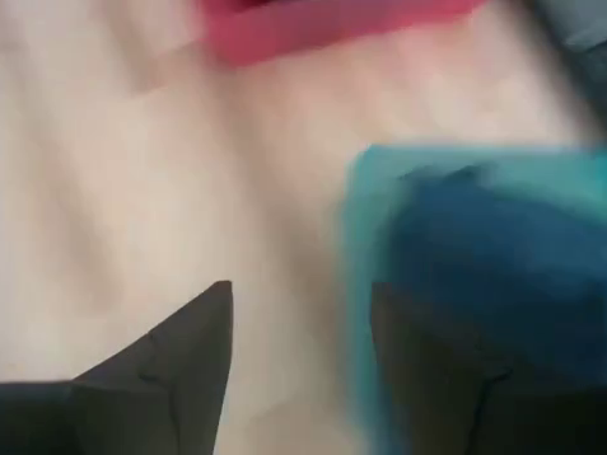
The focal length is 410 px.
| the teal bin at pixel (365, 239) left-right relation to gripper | right |
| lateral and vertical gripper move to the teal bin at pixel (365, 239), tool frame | right: 1.9 inches, down: 1.5 inches |
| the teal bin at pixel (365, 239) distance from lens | 9.9 inches |
